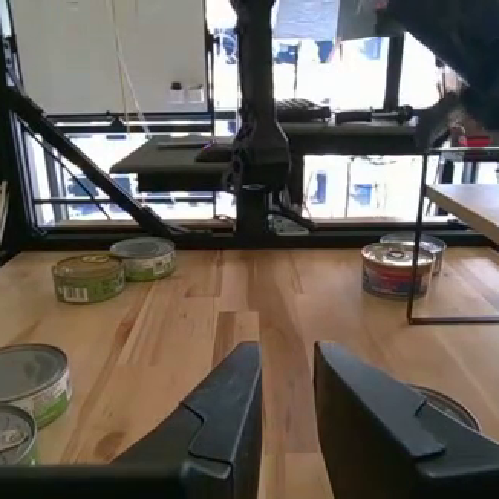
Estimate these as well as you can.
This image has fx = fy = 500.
Which way, left or right, is the correct direction to pan the camera to centre the gold-lidded tin @ 89,274? Format: JSON
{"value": "left"}
To shove the gold-lidded tin @ 89,274 toward the middle of the image, which side of it do you press on, left or right? Format: JSON
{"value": "left"}
